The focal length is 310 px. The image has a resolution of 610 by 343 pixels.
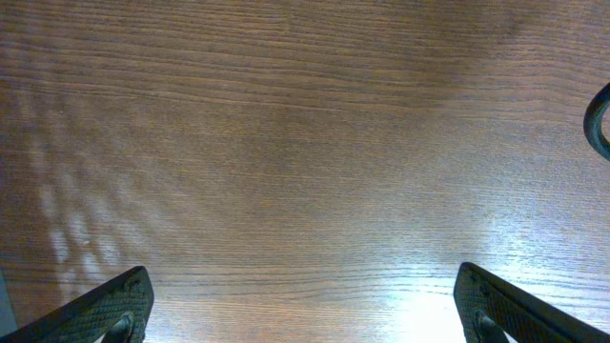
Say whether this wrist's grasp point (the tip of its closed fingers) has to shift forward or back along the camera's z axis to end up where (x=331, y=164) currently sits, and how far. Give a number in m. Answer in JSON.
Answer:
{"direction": "forward", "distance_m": 0.149}

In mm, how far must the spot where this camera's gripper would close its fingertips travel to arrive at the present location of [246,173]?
160

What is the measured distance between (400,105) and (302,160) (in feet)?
0.28

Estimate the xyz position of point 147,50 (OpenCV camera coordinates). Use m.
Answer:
(-0.113, -0.087, 0.219)

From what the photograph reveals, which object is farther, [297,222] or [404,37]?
[297,222]

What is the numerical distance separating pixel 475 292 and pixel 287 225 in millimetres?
184

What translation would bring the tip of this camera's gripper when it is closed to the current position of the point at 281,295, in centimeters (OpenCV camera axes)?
(-2.1, 7.7, 18.2)

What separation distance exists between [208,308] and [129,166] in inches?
5.63

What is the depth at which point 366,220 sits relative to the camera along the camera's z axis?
10.16 inches

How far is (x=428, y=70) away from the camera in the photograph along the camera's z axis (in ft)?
0.74

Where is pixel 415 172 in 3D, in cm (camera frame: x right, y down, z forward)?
(8.8, 0.0, 24.7)

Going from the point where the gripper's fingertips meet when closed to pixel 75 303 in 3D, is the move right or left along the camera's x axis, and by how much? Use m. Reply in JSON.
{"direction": "left", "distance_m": 0.051}

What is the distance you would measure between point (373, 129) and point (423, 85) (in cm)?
4.8

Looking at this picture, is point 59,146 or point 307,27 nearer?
point 307,27

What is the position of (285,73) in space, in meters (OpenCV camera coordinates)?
(-0.015, -0.072, 0.225)

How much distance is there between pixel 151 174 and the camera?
24.5cm

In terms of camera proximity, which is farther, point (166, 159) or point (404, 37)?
point (166, 159)

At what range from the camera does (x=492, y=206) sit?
0.26m

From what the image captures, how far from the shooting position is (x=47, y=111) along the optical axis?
0.23m

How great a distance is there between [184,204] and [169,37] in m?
0.13

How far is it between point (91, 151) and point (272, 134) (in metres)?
0.14

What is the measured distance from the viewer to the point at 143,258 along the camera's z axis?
0.27m

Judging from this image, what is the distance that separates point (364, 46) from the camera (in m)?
0.22

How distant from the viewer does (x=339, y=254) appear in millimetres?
267

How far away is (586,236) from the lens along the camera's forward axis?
26.5cm
